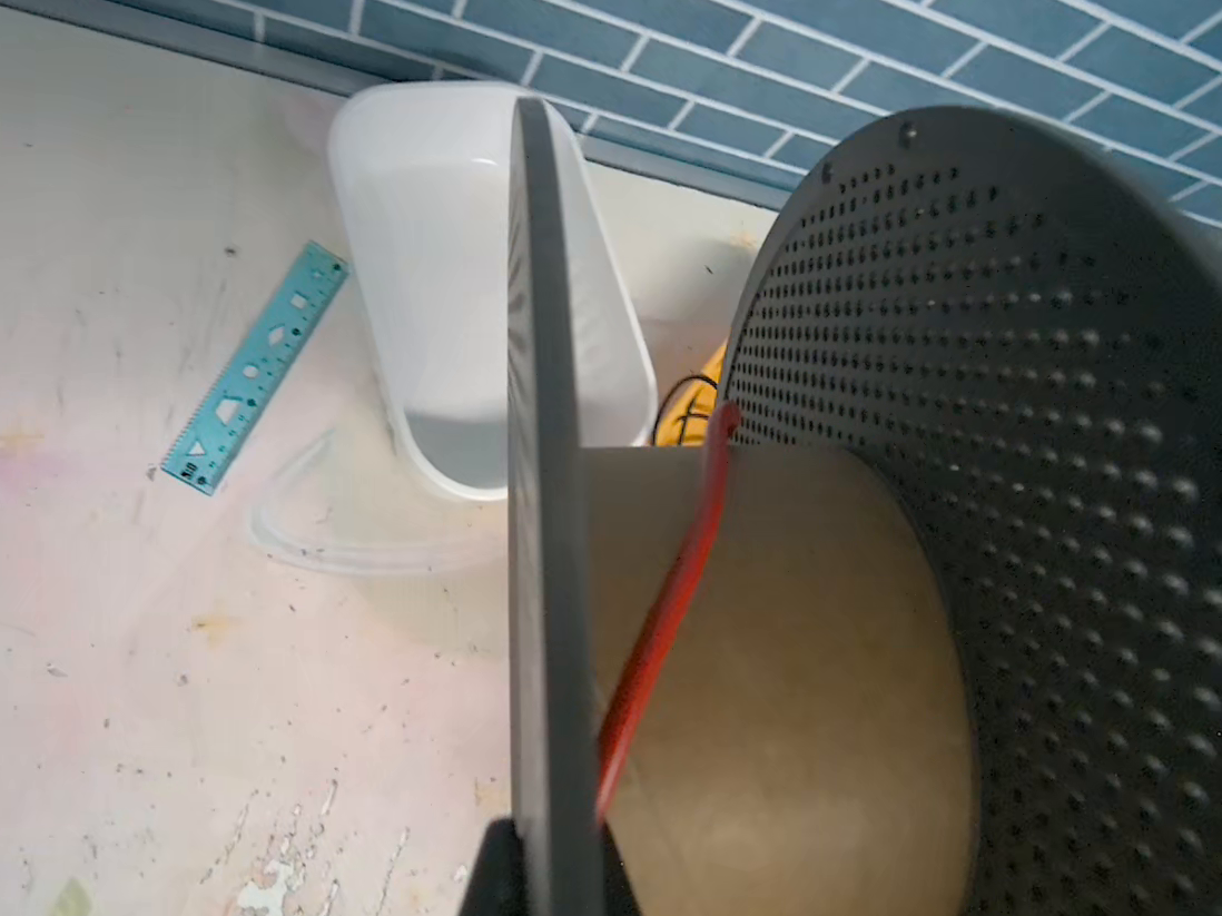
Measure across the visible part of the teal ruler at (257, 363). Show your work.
Physical size ~ 15.8 cm
Endpoints: (185, 483), (327, 250)
Size in pixels = sqrt((327 - 185)**2 + (483 - 250)**2) = 273 px
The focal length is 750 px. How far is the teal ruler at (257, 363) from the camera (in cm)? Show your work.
Depth = focal length * physical size / size in pixels = 750 * 15.8 / 273 = 43.4 cm
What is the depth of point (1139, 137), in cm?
60.4
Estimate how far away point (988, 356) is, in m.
0.099
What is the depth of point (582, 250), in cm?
50.2
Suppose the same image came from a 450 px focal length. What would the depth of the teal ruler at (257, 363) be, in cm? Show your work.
Depth = focal length * physical size / size in pixels = 450 * 15.8 / 273 = 26.0 cm
